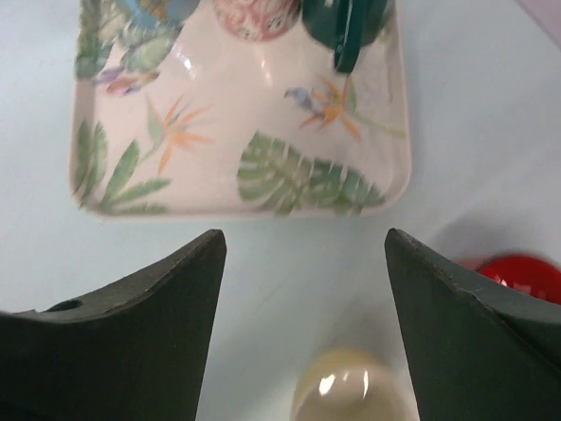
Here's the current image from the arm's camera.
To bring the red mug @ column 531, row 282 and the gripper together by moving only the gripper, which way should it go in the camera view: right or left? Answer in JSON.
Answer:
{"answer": "right"}
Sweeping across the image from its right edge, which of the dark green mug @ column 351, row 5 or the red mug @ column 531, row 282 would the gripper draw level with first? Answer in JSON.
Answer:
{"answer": "the red mug"}
